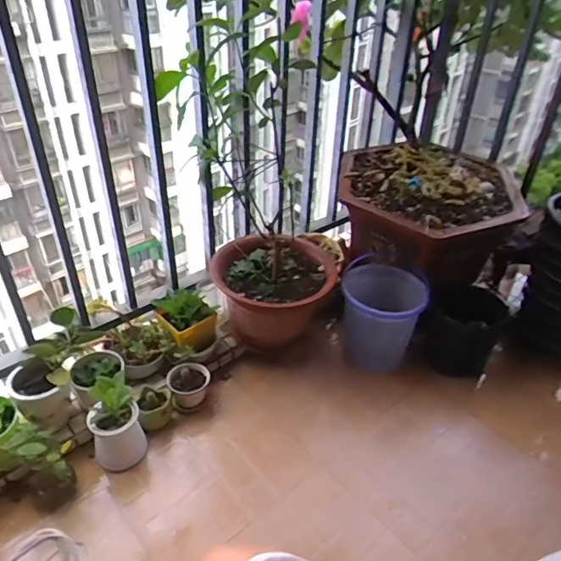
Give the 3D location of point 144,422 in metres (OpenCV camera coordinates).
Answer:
(-0.304, 0.317, 1.073)

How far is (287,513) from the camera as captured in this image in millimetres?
962

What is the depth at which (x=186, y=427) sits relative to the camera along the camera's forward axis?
3.708ft

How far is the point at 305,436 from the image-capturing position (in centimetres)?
110.2

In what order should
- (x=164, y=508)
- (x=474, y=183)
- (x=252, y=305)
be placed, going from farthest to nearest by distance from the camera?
1. (x=474, y=183)
2. (x=252, y=305)
3. (x=164, y=508)

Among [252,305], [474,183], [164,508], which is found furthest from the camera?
[474,183]

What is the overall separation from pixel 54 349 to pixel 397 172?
0.936 m

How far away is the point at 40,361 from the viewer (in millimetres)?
1017

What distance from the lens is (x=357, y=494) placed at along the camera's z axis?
39.52 inches

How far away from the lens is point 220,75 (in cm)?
106.8

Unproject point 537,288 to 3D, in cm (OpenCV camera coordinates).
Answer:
(66.0, 2.1, 123.5)

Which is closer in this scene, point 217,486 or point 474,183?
point 217,486

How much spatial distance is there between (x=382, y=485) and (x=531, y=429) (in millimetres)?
457

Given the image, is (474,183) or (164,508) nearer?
(164,508)

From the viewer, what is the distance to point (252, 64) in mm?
1036

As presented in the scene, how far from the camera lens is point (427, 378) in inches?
50.76

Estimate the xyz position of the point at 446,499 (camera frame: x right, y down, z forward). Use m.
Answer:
(0.348, 0.460, 1.011)

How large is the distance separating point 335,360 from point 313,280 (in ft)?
0.771

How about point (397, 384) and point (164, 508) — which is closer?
point (164, 508)

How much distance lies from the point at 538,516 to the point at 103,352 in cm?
98.7

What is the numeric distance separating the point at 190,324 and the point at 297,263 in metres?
0.315

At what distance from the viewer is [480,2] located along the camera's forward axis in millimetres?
1220

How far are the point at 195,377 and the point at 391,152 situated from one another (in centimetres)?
80.5
